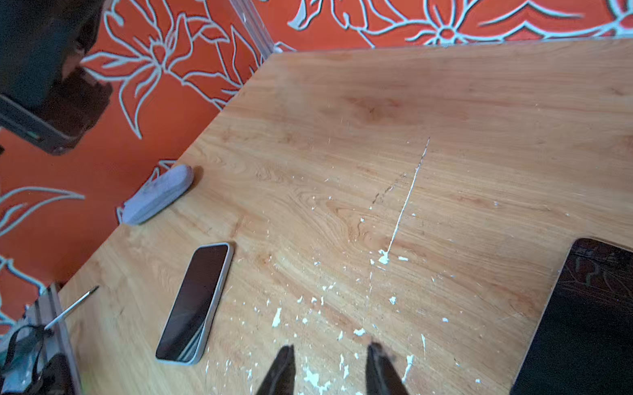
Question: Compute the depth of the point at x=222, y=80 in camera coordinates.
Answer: Close to 747 millimeters.

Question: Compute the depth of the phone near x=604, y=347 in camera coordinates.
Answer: Close to 183 millimeters.

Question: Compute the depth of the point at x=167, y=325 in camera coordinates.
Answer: Close to 376 millimeters.

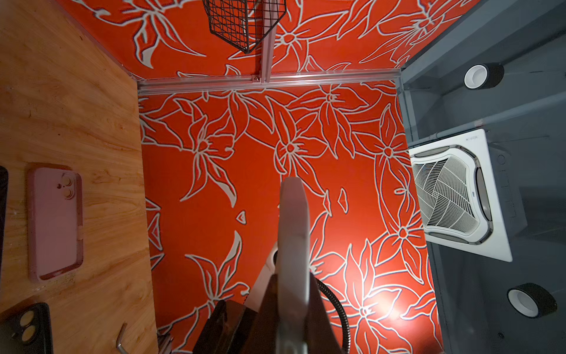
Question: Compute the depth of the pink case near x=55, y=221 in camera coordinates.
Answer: Close to 299 millimeters.

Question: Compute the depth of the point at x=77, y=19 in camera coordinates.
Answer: Close to 407 millimeters.

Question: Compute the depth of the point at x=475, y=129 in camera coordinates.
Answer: Close to 1580 millimeters.

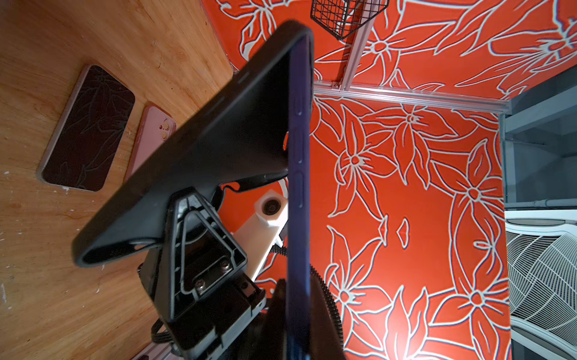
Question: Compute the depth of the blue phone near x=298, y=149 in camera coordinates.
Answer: Close to 70 millimeters.

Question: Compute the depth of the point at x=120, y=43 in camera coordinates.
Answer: Close to 293 millimeters.

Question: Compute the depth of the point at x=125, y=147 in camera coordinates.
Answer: Close to 322 millimeters.

